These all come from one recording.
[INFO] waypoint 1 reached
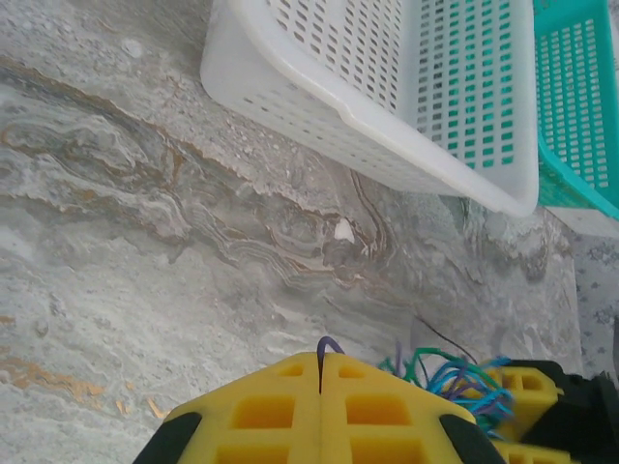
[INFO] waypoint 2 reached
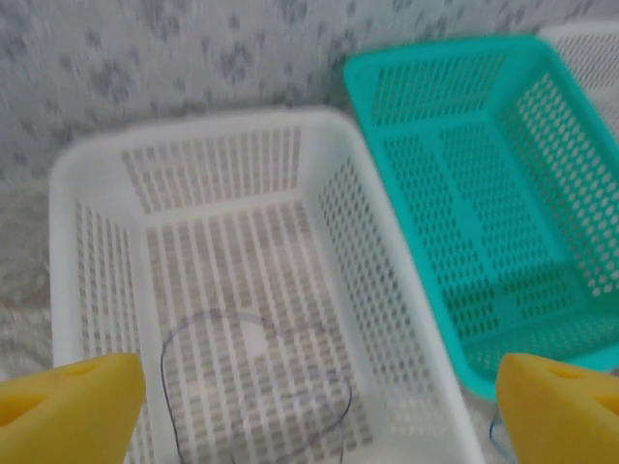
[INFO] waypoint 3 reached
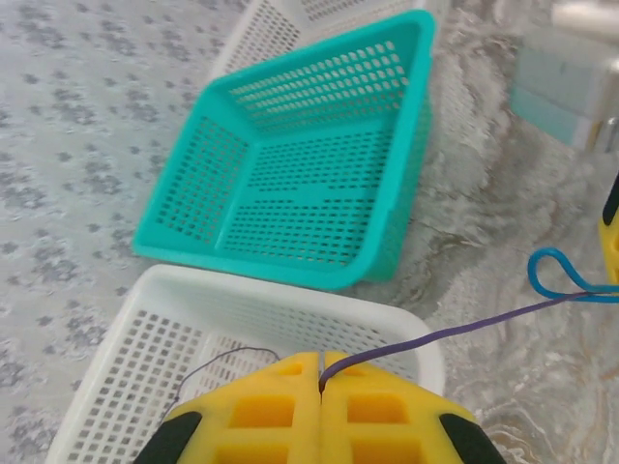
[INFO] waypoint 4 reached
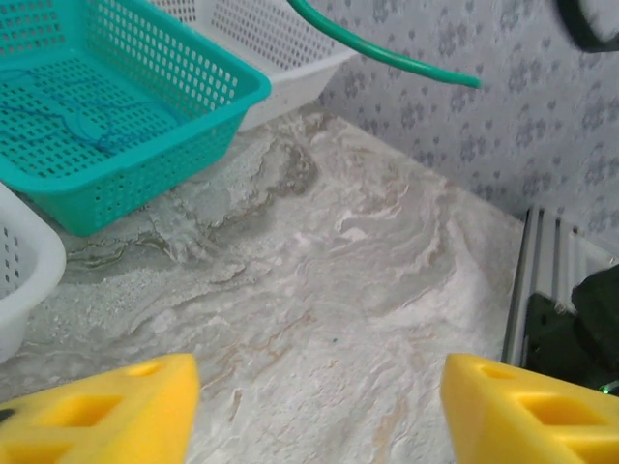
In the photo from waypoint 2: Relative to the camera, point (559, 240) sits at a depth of 451mm.
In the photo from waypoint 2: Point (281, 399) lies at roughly 348mm from the camera.
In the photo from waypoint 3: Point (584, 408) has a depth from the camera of 237mm.
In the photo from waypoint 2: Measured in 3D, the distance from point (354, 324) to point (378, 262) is 79mm.
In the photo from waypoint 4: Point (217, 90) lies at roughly 437mm from the camera.
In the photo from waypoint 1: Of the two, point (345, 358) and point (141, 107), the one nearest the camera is point (345, 358).
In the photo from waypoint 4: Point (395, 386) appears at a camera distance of 338mm.
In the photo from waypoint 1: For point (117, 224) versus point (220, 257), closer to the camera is point (117, 224).
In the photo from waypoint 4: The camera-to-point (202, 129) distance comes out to 328mm.
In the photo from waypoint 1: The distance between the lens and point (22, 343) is 156mm.
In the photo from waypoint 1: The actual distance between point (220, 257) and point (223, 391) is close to 154mm.
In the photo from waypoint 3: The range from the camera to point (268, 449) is 59mm.
